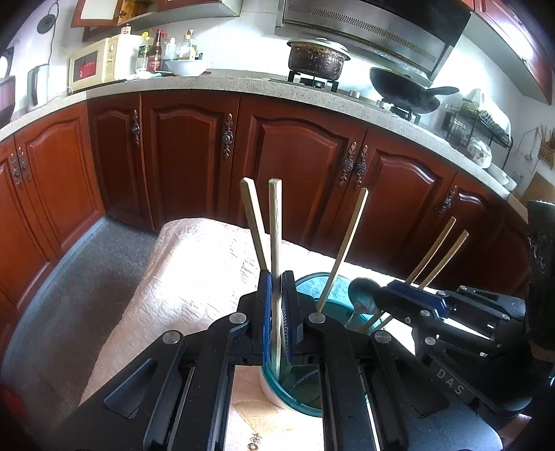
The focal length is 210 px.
- What is the direct line distance between the spot at pixel [304, 104] and the spot at pixel [213, 267] (centimeters)?
- 51.6cm
- Report the depth value at the spot at pixel [160, 181]. (Unit: centimeters)
- 79.4cm
- What depth would a depth sensor at the camera report for the spot at pixel [399, 85] (centimeters)?
- 57.1cm
- How far is the spot at pixel [304, 104] from where the picture was taken (centimeters)?
- 54.8cm
- Find the real distance, not the image one, between the spot at pixel [399, 85] and the spot at pixel [305, 47]. (Unit: centimeters)
- 37.8cm
- How far does the spot at pixel [305, 47] lie from the point of view of this shot (centimeters)?
- 56.0cm
- How far does the spot at pixel [416, 81] lie from the point of view of this shot (centimeters)?
- 77.2cm
